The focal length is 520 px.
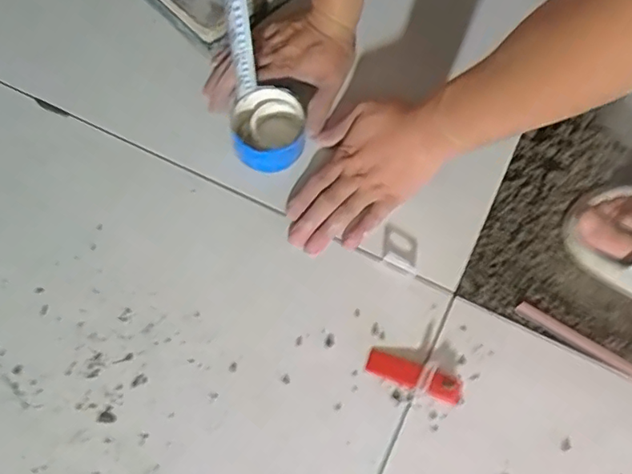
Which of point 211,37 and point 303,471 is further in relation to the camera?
point 211,37

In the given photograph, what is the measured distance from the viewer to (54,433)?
45.4 centimetres

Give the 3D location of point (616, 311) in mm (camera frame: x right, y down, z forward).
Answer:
(282, 71, 528)

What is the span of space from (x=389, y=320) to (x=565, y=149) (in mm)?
251

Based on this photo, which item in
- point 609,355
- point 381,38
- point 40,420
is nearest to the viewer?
point 40,420

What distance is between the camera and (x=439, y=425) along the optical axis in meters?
0.478

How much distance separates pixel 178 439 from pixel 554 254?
1.308 ft

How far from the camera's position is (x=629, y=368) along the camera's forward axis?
504 mm

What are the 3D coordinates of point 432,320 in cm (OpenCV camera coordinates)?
(10.9, 8.0, 51.0)

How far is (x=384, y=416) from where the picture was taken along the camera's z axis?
48.0 cm

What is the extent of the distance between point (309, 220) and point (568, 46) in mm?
271

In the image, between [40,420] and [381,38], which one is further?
[381,38]

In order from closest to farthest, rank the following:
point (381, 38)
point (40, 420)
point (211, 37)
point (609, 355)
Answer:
point (40, 420)
point (609, 355)
point (211, 37)
point (381, 38)

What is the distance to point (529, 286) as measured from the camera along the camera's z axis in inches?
20.68

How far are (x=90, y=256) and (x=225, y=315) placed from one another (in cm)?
15.0

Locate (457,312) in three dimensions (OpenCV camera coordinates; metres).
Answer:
(0.132, 0.072, 0.512)

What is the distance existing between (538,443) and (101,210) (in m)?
0.469

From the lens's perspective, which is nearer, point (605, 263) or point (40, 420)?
point (40, 420)

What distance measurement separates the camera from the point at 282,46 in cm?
55.3

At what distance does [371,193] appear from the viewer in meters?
0.520

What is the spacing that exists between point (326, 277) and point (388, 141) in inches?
5.59

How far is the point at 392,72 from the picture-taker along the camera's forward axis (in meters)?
0.810

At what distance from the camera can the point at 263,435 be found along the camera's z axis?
0.467m
